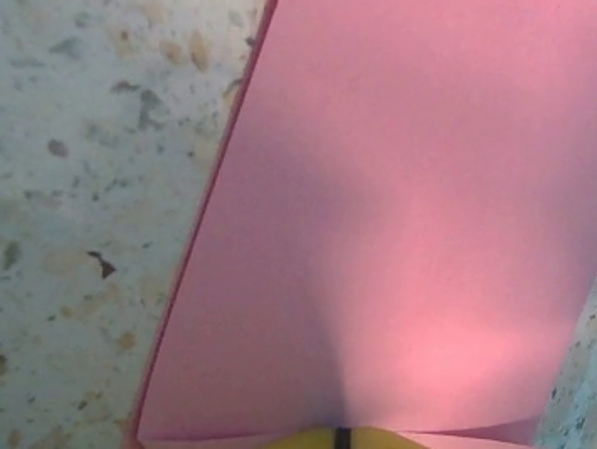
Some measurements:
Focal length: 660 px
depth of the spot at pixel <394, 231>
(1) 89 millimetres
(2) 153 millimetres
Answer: 1
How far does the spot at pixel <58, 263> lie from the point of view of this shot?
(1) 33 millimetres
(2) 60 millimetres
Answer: 2
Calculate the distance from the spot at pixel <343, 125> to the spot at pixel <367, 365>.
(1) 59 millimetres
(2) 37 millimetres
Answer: 2
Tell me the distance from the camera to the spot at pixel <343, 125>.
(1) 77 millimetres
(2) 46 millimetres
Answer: 1
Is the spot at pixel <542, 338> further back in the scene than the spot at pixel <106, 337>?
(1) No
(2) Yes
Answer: 2
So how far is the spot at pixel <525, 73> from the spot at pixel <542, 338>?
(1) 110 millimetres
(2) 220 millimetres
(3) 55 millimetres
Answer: 3
